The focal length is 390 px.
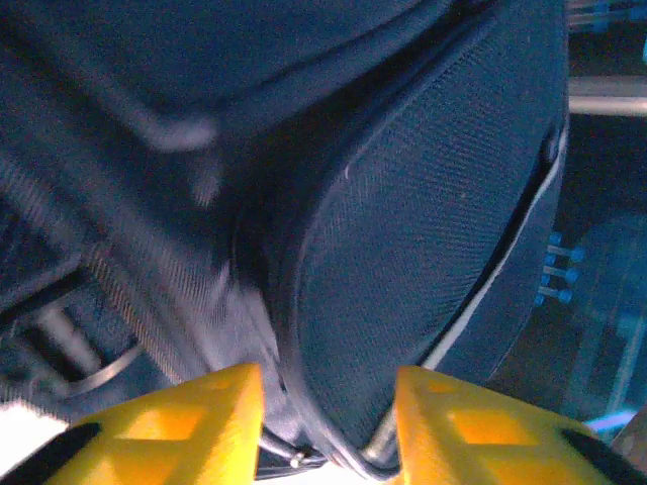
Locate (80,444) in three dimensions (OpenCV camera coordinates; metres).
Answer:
(-0.037, 0.031, 0.059)

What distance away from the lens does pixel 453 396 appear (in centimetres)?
7.3

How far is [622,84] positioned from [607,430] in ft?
1.84

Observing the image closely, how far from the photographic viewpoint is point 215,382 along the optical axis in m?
0.08

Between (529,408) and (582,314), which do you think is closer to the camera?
(529,408)

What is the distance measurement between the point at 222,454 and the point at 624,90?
0.81 meters

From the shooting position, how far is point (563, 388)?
66.3 centimetres

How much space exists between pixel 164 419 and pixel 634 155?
0.81m

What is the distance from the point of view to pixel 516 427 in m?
0.07

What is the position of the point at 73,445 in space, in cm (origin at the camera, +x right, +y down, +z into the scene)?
(-3.8, 3.1, 5.8)

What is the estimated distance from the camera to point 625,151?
2.141ft

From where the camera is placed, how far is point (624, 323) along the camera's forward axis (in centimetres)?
62.9

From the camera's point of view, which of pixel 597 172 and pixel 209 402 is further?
pixel 597 172

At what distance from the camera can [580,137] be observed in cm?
69.1

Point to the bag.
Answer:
(425,223)

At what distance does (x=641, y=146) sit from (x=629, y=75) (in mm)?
115

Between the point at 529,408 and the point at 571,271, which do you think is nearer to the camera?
the point at 529,408

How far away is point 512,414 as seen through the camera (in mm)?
68
